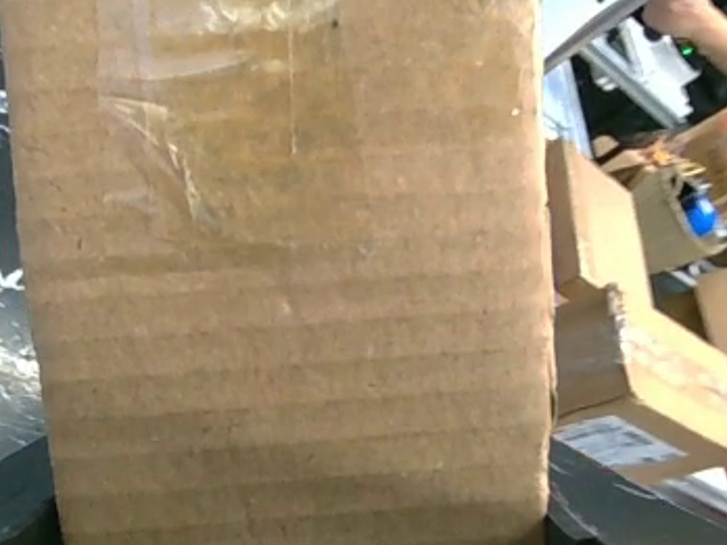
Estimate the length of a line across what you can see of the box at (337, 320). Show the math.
True size ~ 5.2 cm
Opposite edges: (38, 350), (552, 300)
Apparent size = sqrt((552 - 38)**2 + (350 - 300)**2) = 516 px
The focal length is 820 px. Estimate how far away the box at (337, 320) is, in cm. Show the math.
Depth = focal length * true size / apparent size = 820 * 5.2 / 516 = 8.3 cm
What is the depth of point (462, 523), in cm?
8.4
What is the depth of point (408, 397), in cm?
8.3
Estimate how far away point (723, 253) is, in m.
3.16
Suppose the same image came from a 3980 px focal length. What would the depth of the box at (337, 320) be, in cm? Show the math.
Depth = focal length * true size / apparent size = 3980 * 5.2 / 516 = 40.1 cm
